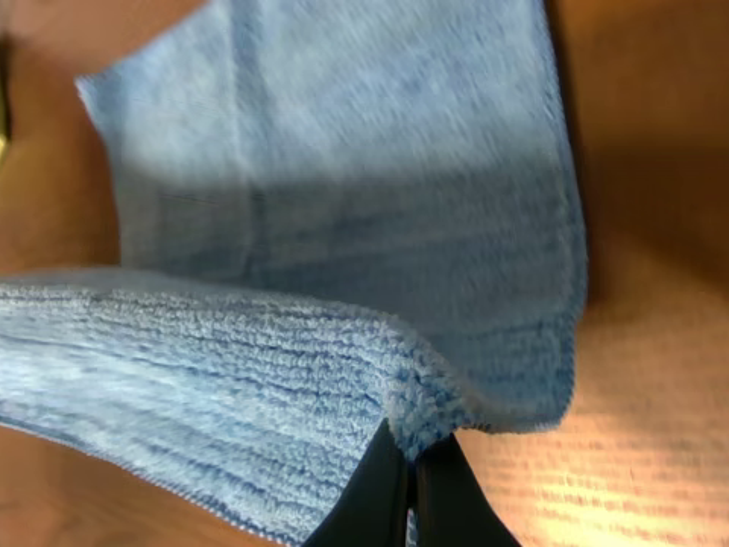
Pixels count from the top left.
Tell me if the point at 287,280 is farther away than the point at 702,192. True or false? true
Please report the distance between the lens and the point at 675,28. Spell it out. one hundred twenty-five millimetres
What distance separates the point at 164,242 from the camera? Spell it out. two hundred ninety-nine millimetres
